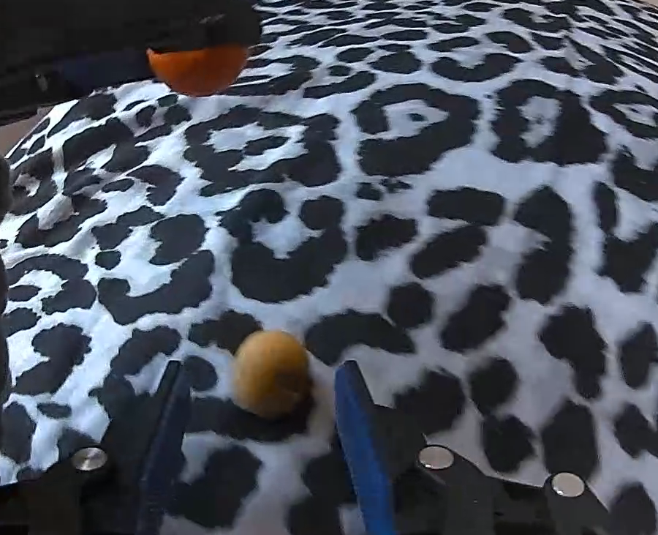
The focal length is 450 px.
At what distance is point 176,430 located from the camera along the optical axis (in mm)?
98

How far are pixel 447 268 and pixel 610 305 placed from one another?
0.230ft

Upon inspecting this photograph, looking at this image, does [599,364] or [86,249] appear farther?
[86,249]

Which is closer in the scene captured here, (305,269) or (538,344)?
(538,344)

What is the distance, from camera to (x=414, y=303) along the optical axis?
0.17 m

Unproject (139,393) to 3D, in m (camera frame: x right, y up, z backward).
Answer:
(-0.070, -0.048, -0.152)

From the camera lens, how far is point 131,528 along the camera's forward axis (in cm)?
6.2

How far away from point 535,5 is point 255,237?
12.99 inches

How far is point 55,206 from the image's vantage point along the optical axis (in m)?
0.22

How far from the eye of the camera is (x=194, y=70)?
0.471 feet

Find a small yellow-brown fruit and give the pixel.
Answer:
[272, 384]

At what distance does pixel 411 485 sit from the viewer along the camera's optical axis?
7.6 cm

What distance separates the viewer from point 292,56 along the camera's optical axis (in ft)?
0.95

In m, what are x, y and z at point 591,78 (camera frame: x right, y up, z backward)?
(0.173, 0.117, -0.234)

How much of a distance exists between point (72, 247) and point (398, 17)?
0.30m

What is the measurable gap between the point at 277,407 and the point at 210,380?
3.2 cm

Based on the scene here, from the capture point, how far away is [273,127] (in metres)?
0.24

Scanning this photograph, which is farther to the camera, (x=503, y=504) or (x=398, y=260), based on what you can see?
(x=398, y=260)
